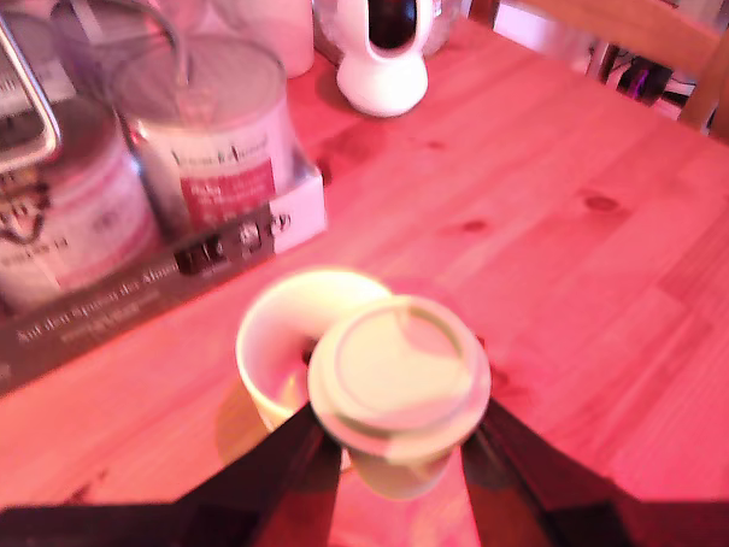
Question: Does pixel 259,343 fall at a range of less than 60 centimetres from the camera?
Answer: Yes

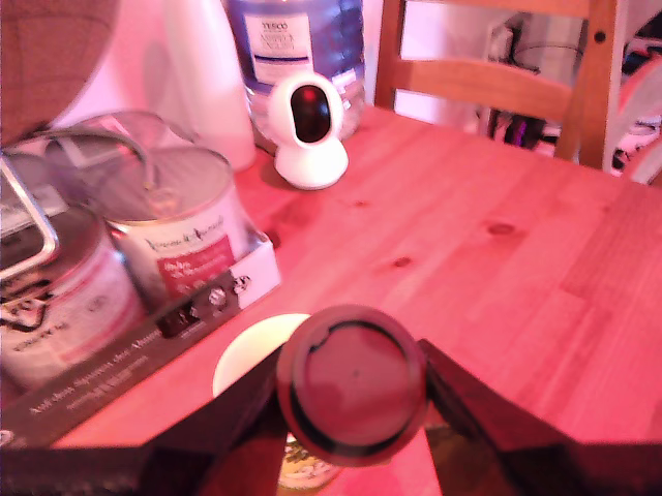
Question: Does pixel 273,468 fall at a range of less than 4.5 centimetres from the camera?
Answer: No

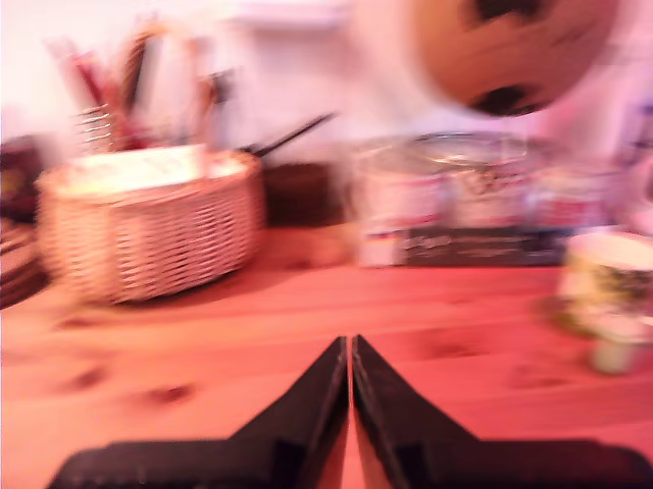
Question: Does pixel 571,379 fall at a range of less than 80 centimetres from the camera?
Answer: Yes

